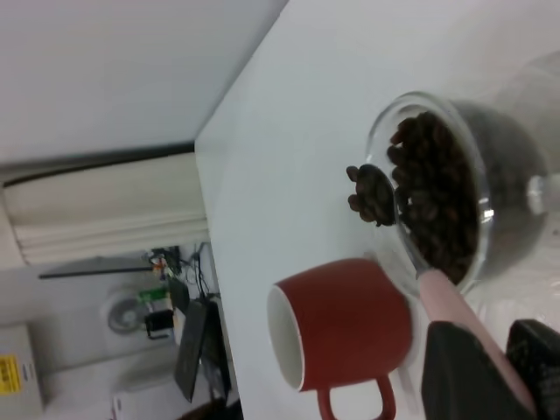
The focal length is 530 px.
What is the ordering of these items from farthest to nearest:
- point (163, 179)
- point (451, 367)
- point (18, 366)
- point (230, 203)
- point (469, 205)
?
point (18, 366)
point (163, 179)
point (230, 203)
point (469, 205)
point (451, 367)

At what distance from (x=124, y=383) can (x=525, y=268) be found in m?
3.193

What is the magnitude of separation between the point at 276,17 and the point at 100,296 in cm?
285.6

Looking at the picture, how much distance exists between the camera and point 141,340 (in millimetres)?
3183

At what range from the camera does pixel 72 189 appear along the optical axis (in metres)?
0.970

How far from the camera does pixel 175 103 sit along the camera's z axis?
0.778 meters

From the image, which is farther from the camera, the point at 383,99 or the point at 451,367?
the point at 383,99

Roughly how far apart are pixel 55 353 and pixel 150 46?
2.888 metres

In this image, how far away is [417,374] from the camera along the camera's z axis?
395 mm

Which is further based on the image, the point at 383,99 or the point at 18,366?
the point at 18,366

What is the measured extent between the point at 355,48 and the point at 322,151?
109 mm

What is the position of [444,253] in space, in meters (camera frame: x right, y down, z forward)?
(0.074, 0.017, 0.233)

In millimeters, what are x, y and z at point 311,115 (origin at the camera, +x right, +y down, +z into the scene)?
(34, -94, 496)

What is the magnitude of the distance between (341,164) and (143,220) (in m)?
0.620

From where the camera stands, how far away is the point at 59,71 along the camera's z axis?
60.4 centimetres

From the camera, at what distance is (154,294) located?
103.15 inches

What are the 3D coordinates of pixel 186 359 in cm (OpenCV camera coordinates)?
(-26.3, 42.7, 158.6)

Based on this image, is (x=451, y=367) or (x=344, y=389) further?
(x=344, y=389)

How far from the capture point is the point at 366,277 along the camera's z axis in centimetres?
38.8

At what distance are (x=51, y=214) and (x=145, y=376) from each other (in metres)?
2.454

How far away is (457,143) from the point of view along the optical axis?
0.221m

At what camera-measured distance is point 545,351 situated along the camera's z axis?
0.356 ft

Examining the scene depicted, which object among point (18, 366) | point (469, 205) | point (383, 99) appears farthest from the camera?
point (18, 366)
